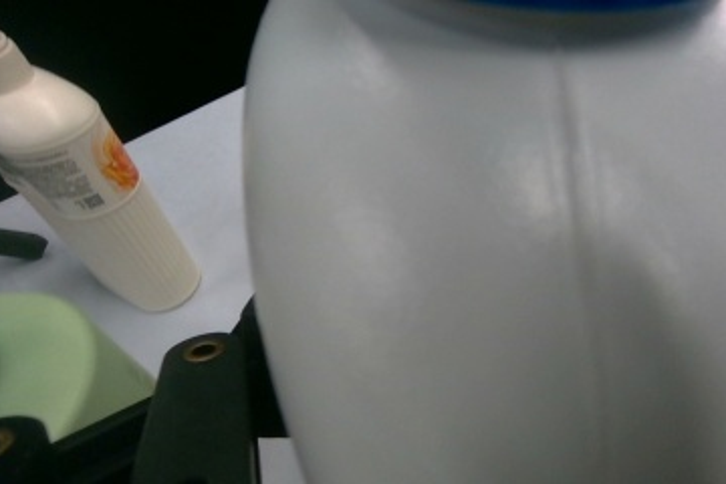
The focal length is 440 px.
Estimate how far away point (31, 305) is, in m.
0.15
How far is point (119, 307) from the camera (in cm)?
35.6
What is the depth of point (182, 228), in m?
0.41
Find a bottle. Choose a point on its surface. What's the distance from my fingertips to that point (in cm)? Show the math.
Where the fingertips would meet: at (445, 267), depth ≈ 11.2 cm
Bottle: at (57, 154), depth ≈ 23.6 cm
Forward = object depth − fingertip depth = 23.6 − 11.2 = 12.4 cm
Right of the fingertips ≈ -20.0 cm
Down from the fingertips ≈ -5.4 cm
Straight-line distance = √(forward² + right² + down²) = √(12.4² + (-20.0)² + (-5.4)²) = 24.1 cm
